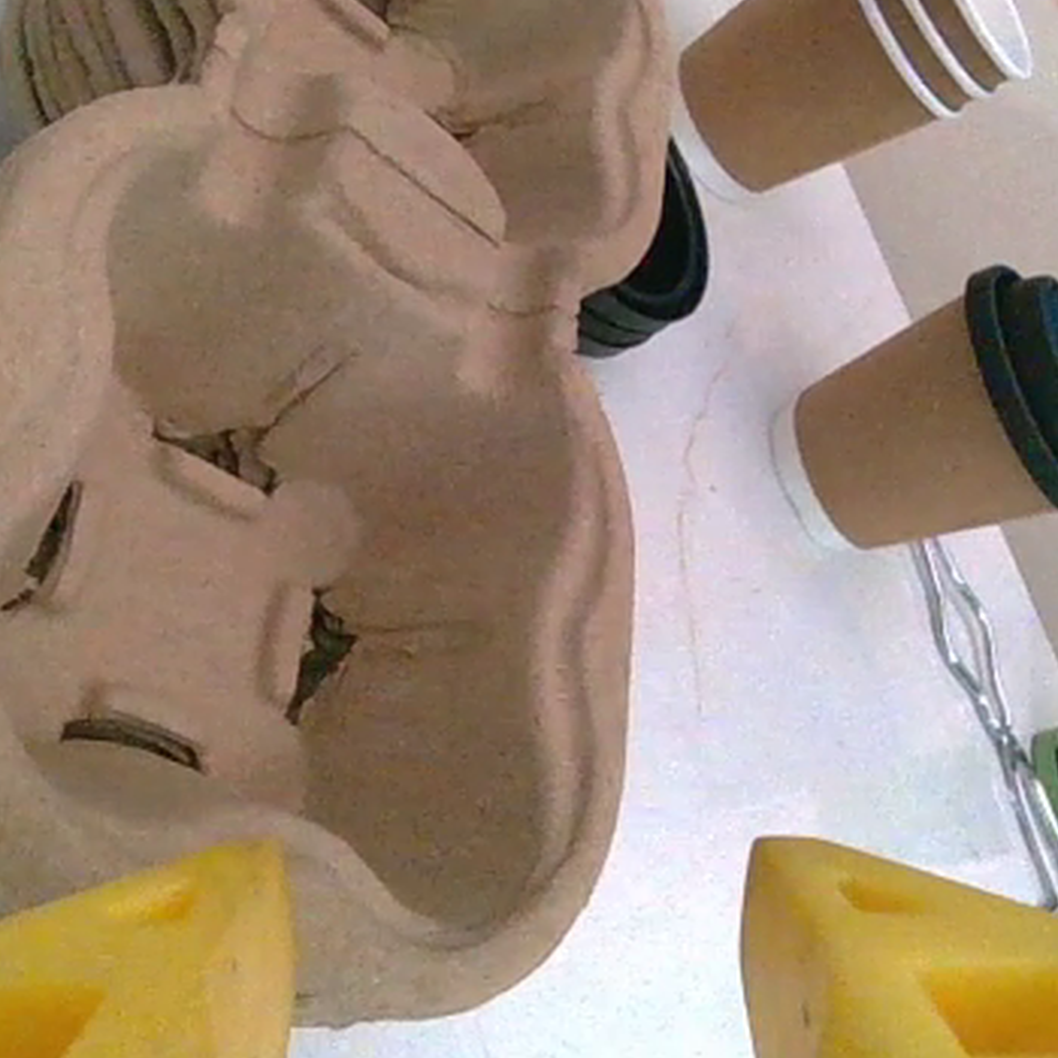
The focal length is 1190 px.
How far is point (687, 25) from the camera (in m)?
0.516
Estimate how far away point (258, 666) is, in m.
0.178
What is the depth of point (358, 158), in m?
0.169
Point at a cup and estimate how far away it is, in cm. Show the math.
Position in the image: (983, 415)
Opposite edges: (900, 332), (994, 521)
Size in pixels = sqrt((994 - 900)^2 + (521 - 332)^2) = 211 px
Physical size: about 7.1 cm
Distance = focal length * physical size / size in pixels = 1190 * 7.1 / 211 = 40.0 cm
